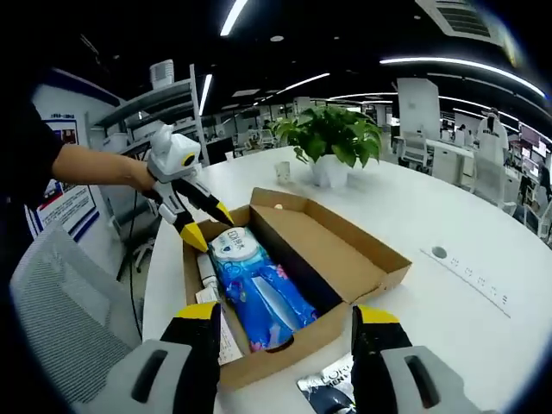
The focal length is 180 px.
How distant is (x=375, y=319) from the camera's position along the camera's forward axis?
74 mm

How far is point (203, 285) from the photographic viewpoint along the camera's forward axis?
0.284 m

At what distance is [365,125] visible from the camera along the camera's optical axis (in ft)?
1.611

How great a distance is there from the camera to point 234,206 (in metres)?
0.611

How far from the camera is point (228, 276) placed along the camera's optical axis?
26.1cm

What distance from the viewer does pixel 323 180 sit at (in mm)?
640

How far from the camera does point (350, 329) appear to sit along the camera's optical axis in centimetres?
21.1

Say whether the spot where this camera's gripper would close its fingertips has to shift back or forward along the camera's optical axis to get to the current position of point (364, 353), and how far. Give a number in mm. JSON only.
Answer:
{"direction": "back", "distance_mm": 71}

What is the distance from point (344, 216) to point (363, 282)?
0.902 feet

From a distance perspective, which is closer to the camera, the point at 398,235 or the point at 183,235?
the point at 183,235

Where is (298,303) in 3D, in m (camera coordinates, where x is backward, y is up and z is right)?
(-0.211, -0.102, 0.017)

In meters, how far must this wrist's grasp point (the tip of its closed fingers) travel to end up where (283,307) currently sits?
0.086

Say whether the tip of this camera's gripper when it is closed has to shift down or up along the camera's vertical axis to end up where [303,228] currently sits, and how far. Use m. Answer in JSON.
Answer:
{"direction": "up", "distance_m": 0.043}

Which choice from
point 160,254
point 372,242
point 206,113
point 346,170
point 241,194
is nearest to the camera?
point 372,242

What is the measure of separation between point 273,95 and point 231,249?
6.833m

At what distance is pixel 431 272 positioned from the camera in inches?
9.97

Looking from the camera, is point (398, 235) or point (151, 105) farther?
point (151, 105)

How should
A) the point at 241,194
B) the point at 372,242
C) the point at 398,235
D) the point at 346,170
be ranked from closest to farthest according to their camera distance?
the point at 372,242 < the point at 398,235 < the point at 346,170 < the point at 241,194

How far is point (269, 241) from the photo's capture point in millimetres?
316

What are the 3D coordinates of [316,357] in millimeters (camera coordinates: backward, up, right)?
(-183, -173, 40)

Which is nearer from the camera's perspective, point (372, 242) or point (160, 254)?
point (372, 242)

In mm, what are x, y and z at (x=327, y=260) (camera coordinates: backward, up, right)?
(-245, -53, 58)

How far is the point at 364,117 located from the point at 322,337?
600mm

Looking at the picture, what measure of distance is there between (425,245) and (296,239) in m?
0.300

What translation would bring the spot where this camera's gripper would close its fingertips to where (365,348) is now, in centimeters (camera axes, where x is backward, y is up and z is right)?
(7.0, 0.2, 2.2)

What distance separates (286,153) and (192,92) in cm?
148.8

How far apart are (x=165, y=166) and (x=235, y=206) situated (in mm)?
399
